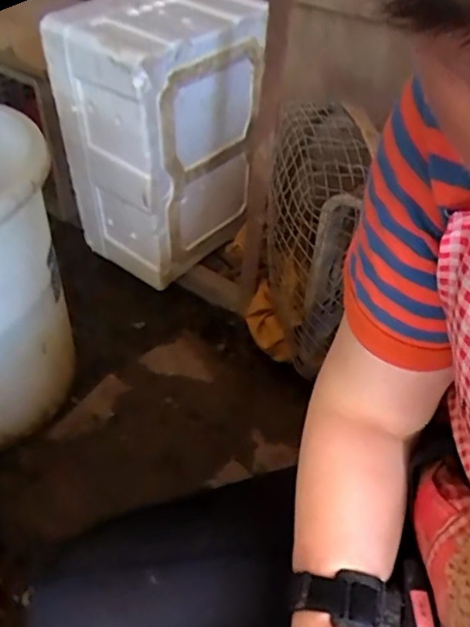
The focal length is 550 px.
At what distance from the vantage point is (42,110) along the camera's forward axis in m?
1.15

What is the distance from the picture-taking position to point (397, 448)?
1.313 ft

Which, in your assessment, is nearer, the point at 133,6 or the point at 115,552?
the point at 115,552

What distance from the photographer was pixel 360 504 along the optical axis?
0.38m

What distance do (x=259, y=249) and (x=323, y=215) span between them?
0.858 ft

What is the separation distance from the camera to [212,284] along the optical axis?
124.4cm

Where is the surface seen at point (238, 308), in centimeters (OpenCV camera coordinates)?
(0.7, -1.0, 118.3)

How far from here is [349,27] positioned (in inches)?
37.55

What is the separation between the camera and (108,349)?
1240 millimetres

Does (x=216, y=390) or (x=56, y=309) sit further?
(x=216, y=390)

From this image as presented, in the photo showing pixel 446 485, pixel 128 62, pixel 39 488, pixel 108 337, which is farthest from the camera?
pixel 108 337

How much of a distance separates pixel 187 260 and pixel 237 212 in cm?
16.9

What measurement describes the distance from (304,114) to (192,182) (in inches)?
12.75

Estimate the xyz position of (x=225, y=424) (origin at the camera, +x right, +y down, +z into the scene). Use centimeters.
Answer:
(-1.8, 20.9, 104.7)

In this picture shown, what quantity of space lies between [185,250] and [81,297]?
1.095 feet

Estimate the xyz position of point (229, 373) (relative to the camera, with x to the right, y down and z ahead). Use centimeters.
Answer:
(-1.2, 12.0, 111.7)

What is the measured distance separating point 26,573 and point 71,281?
69.0 cm

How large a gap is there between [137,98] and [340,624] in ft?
2.56

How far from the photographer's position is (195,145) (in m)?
1.02

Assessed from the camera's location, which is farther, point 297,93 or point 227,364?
point 227,364

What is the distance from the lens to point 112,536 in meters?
0.44

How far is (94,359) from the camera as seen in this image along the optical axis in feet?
3.98

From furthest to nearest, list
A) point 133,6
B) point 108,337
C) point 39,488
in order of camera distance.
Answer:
1. point 108,337
2. point 133,6
3. point 39,488
